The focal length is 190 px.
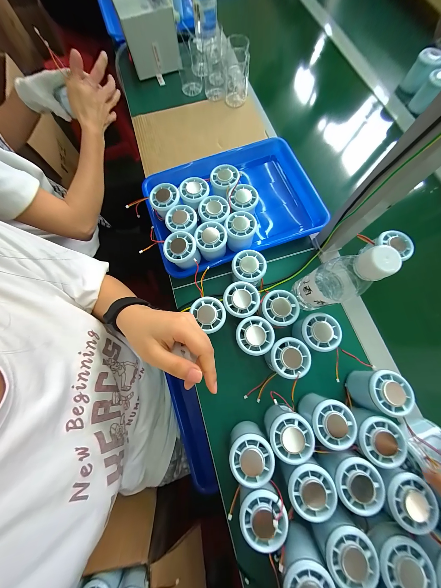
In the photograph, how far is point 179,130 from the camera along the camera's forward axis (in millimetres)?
502

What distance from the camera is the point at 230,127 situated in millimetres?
534

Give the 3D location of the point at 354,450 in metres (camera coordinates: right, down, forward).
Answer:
(0.185, 0.215, 0.255)

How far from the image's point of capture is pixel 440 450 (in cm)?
23.7

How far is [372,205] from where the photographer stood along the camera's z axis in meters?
0.238

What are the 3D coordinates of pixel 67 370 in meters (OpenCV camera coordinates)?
(-0.181, 0.090, 0.219)

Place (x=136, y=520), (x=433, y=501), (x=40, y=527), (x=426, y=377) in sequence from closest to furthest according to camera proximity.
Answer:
(x=40, y=527), (x=433, y=501), (x=136, y=520), (x=426, y=377)

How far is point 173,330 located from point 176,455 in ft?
1.215

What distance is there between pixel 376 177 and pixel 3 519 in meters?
0.463

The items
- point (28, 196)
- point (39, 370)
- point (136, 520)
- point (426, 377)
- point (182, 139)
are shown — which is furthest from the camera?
point (426, 377)

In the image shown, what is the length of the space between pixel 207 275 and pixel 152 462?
399 millimetres

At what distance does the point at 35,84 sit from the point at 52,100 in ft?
0.120

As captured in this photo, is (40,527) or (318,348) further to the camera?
(318,348)

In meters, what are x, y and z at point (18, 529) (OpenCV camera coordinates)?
(-0.148, 0.173, 0.136)

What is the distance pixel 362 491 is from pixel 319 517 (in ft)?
0.203

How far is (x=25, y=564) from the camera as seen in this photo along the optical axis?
0.129m

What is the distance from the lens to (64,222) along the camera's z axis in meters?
0.365

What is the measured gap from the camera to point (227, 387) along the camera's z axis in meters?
0.329

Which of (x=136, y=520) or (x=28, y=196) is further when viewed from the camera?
(x=136, y=520)

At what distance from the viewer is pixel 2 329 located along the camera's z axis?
0.170m

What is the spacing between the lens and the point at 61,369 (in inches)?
8.39

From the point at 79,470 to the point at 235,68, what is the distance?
0.829 m

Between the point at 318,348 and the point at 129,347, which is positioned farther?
the point at 129,347
